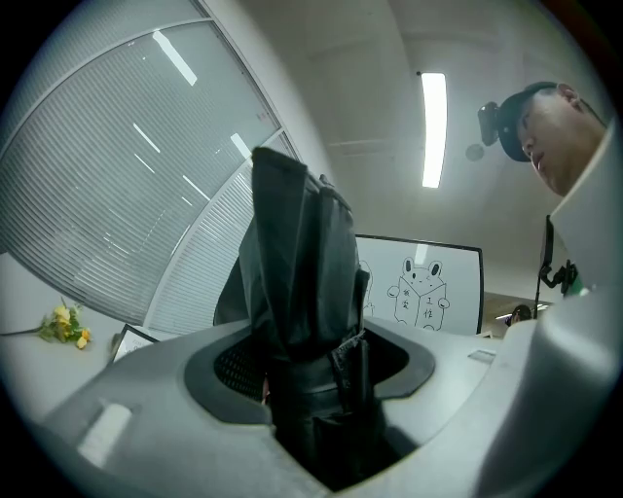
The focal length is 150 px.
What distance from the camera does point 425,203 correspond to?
204.7cm

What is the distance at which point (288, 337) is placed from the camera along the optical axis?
0.223ft

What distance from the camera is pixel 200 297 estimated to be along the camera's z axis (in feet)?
2.489

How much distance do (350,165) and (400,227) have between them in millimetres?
1609

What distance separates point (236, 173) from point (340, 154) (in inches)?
66.73

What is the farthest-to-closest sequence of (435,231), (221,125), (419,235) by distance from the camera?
(419,235) > (435,231) > (221,125)

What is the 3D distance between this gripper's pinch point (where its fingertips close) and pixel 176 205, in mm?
898

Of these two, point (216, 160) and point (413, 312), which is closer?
point (413, 312)

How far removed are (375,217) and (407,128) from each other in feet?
5.636

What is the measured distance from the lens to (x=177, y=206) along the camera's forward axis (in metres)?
0.594

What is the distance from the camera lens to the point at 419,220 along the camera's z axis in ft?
7.824

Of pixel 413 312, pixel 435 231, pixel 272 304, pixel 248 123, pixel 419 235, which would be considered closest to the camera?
pixel 272 304

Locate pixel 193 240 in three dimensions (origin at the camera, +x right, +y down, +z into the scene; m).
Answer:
(-0.669, -0.036, 0.698)

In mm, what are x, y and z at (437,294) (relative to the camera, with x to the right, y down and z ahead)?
(559, 211, 518)

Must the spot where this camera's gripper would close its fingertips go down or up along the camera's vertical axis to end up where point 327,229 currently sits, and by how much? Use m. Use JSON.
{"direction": "up", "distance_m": 0.062}

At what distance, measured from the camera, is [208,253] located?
0.790 m

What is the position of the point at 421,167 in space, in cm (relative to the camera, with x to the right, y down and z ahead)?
(153.4, -111.6, 163.3)

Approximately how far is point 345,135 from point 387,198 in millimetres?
1282

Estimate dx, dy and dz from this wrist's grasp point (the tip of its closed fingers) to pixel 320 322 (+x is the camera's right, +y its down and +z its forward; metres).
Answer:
(-0.003, -0.014, -0.039)

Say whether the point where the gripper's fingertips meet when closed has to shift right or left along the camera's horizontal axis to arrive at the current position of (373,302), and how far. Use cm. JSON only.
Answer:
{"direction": "right", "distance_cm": 28.2}

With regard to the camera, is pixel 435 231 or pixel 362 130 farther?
pixel 435 231

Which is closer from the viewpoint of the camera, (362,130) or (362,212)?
(362,130)

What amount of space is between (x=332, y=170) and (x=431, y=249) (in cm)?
183.7

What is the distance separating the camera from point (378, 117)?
1.362 meters

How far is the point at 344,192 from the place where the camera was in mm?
2593

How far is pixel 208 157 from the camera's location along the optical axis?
2.209ft

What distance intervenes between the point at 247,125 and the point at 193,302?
1.235 m
